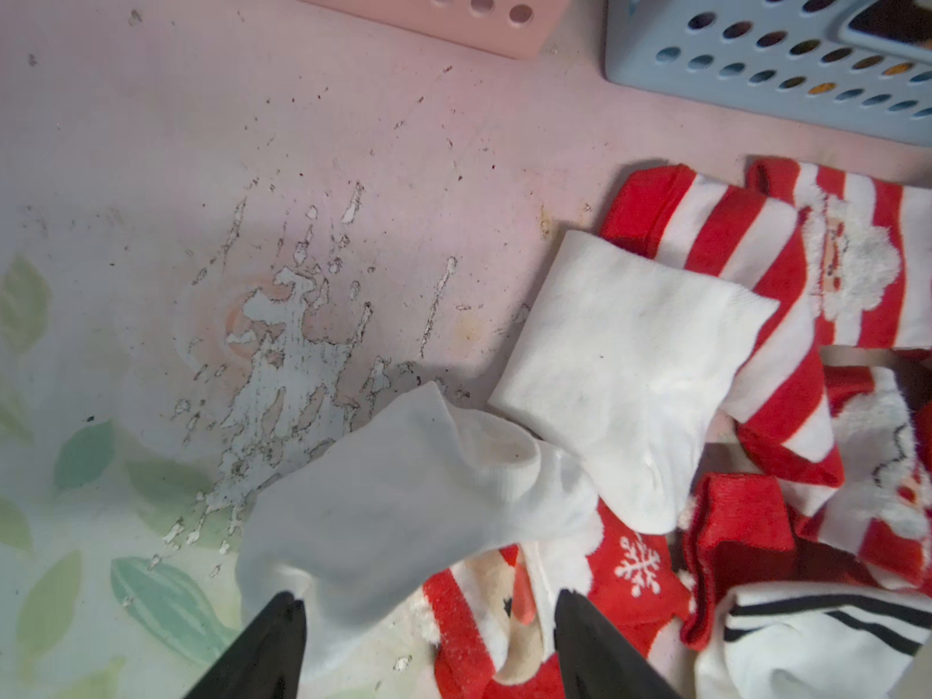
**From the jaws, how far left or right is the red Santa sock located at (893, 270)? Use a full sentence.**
The lateral move that lines the hand up with the red Santa sock located at (893, 270) is 221 millimetres to the right.

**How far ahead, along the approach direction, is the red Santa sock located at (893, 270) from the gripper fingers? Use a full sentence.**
Along where the gripper points, the separation between its tips and the red Santa sock located at (893, 270) is 126 millimetres.

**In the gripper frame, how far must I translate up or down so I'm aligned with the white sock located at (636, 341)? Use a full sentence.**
Seen from the wrist camera, the white sock located at (636, 341) sits off the gripper axis vertically, at 30 millimetres up.

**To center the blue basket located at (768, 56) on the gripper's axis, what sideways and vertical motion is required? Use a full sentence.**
The gripper should go 126 millimetres to the right and 121 millimetres up.

